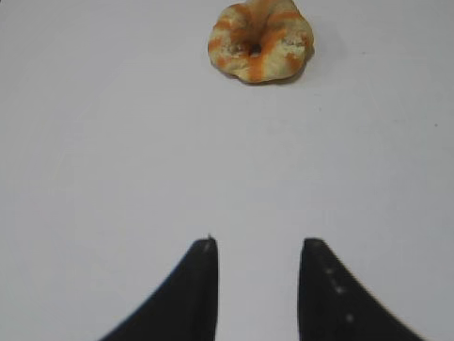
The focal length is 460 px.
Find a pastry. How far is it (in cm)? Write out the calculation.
Location: (260, 36)
Edges: (211, 64), (307, 21)
Size in pixels = sqrt((307 - 211)**2 + (64 - 21)**2) = 105 px
Physical size ~ 9.7 cm
Distance = focal length * physical size / size in pixels = 460 * 9.7 / 105 = 42.5 cm
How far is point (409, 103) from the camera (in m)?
0.411
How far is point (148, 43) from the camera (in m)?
0.471
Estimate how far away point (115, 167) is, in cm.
37.8
